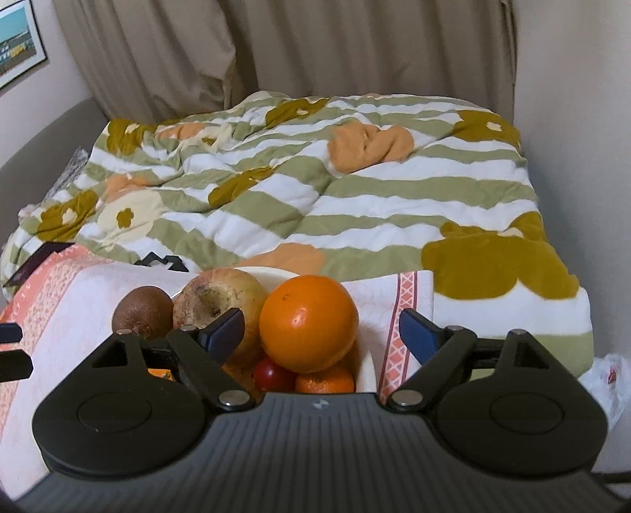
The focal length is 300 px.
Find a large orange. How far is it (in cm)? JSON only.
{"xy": [310, 317], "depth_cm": 14.7}
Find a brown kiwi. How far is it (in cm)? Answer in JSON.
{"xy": [145, 312], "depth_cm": 16.9}
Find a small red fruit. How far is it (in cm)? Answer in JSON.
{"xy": [270, 376], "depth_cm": 16.7}
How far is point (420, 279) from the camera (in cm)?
24.0
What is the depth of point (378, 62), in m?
1.009
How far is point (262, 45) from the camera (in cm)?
102.9
